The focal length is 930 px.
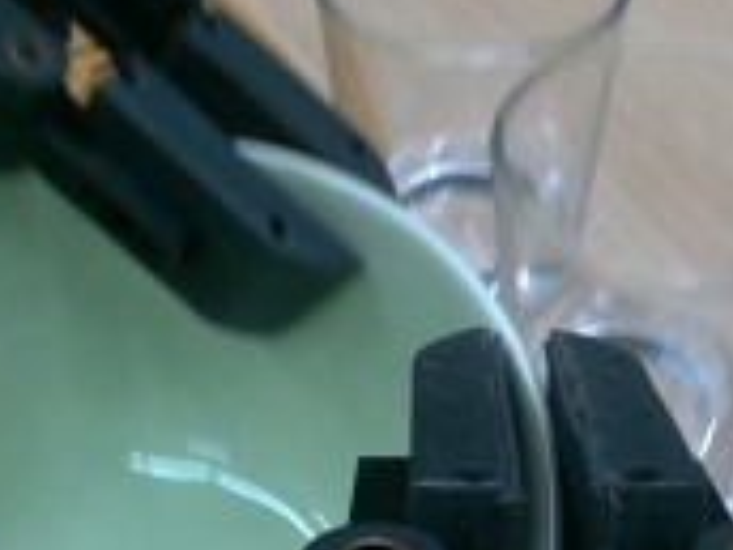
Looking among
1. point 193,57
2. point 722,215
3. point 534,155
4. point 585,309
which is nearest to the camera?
point 193,57

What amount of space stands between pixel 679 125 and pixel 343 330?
0.394 feet

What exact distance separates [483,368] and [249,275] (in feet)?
0.146

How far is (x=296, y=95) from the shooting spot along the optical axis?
0.469 feet

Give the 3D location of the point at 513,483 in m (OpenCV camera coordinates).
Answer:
(0.012, 0.017, 0.072)

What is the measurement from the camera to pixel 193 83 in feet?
0.470

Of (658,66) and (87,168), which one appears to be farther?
(658,66)

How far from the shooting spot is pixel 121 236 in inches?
5.08

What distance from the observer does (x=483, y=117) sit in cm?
20.4

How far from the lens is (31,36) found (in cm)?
12.1

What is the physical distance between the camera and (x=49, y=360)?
0.162 meters

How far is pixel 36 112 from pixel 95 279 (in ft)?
0.128

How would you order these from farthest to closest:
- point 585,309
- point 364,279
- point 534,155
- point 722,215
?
point 722,215 → point 534,155 → point 585,309 → point 364,279

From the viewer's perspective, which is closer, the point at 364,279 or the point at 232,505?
the point at 364,279

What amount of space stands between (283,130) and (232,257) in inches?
0.94

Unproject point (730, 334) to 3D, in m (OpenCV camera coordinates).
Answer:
(0.063, 0.010, 0.154)

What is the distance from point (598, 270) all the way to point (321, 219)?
59 millimetres

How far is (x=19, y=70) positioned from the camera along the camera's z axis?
0.117m

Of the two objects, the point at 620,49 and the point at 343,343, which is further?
the point at 620,49

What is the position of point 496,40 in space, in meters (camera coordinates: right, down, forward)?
(0.036, -0.063, 0.255)

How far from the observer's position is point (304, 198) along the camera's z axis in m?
0.117

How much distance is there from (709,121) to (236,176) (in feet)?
0.414

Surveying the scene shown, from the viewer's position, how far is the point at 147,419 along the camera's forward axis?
0.166 meters
